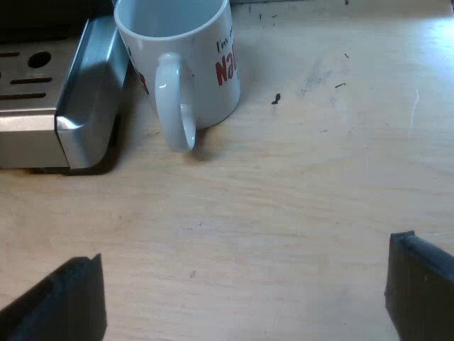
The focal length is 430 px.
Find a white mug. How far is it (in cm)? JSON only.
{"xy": [179, 40], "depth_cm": 28.6}
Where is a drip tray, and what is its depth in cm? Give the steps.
Pixel: (62, 85)
Opposite edges: (64, 39), (64, 167)
Size in pixels = 167 - 39 = 128 px
True size ≈ 10.6 cm
Distance = focal length * true size / size in pixels = 430 * 10.6 / 128 = 35.6 cm
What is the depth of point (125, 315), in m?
0.282
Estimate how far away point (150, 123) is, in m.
0.371
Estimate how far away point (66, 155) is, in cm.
32.7
